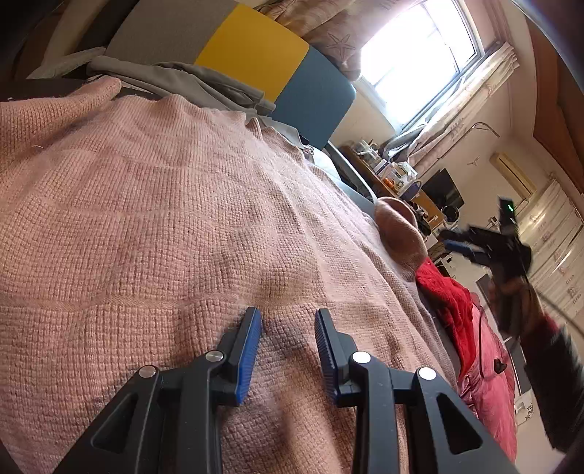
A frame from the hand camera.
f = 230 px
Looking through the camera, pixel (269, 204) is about 21.9 centimetres away.
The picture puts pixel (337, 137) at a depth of 139.4 centimetres.
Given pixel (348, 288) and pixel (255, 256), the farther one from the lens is pixel (348, 288).
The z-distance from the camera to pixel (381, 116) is 137.4 centimetres.
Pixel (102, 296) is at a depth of 8.3 centimetres.
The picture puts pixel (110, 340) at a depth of 7.4 centimetres.
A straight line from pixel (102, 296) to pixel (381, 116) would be 186.4 centimetres long.
